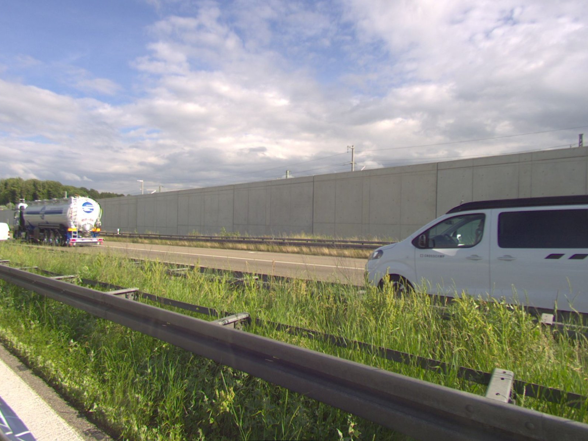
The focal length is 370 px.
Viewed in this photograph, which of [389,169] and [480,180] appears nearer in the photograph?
[480,180]

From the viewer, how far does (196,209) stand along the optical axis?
40.7 metres

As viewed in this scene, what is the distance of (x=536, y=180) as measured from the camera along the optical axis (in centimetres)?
2071

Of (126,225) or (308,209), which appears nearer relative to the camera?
(308,209)

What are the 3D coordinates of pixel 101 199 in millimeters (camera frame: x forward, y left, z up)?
(27113, 14464, 1515)

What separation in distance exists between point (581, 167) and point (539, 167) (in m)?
1.82

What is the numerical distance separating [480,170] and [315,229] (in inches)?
505

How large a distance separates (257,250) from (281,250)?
6.82ft

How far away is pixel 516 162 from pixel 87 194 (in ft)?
93.3

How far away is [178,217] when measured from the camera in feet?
141

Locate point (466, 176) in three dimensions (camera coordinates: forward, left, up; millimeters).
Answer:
(23000, -10647, 2646)

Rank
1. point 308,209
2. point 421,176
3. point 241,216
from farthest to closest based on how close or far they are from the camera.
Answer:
point 241,216, point 308,209, point 421,176

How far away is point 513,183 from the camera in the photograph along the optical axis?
844 inches

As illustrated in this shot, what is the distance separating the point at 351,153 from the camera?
2063 inches

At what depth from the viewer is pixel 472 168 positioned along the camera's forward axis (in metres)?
22.8

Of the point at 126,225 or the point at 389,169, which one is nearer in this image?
the point at 389,169

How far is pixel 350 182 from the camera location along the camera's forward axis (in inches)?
1110

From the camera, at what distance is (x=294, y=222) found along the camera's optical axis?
31606 mm

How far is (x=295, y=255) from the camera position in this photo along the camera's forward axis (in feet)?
73.5

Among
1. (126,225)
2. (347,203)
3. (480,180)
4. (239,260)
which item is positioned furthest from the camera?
(126,225)

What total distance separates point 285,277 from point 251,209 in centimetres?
2387

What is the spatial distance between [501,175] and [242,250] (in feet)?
56.4

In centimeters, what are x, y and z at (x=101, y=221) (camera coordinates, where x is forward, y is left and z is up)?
(2658, 1419, -4)
